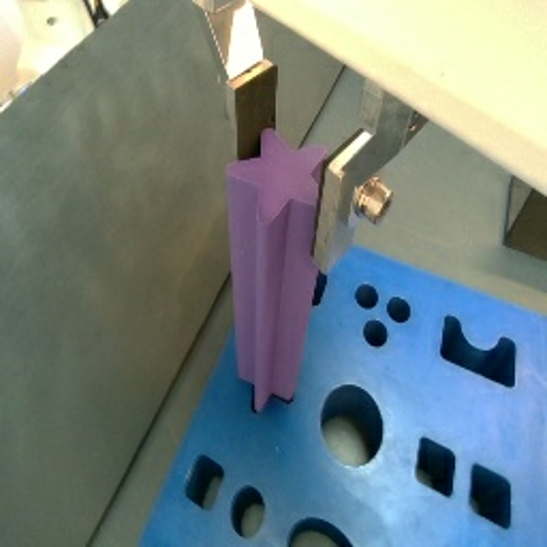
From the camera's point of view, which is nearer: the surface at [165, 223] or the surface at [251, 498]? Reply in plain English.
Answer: Going with the surface at [251, 498].
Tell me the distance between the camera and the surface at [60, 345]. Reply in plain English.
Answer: Approximately 10.0 inches.
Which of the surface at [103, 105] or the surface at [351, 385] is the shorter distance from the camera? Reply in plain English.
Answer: The surface at [351, 385], it seems.
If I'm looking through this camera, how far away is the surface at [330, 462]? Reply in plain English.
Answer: It's roughly 8.8 inches from the lens.
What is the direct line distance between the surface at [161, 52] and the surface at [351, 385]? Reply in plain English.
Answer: Estimated: 11.6 inches.
